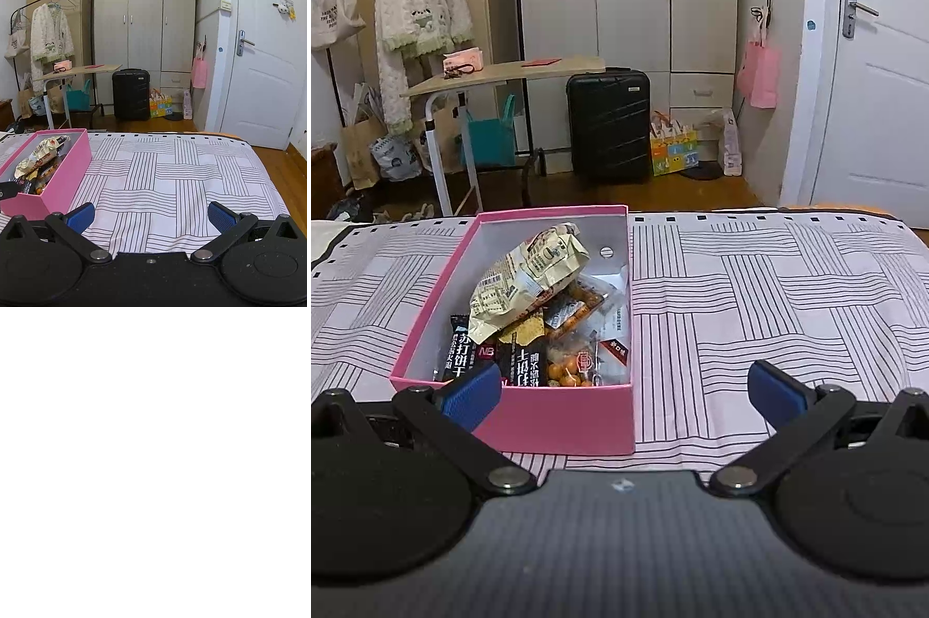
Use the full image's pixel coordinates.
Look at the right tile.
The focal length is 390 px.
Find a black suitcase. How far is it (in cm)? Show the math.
Location: (610, 124)
Opposite edges: (569, 126), (650, 124)
Apparent size = sqrt((650 - 569)**2 + (126 - 124)**2) = 81 px
Real size ~ 35.8 cm
Distance = focal length * real size / apparent size = 390 * 35.8 / 81 = 172.4 cm
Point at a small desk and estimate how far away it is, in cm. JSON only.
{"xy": [502, 77], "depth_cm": 91.5}
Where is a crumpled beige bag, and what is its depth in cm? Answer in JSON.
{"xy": [532, 275], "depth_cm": 36.0}
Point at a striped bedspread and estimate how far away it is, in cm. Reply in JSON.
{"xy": [798, 306], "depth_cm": 48.2}
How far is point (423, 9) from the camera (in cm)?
111.3
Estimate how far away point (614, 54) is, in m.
1.622
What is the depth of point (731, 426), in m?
0.351
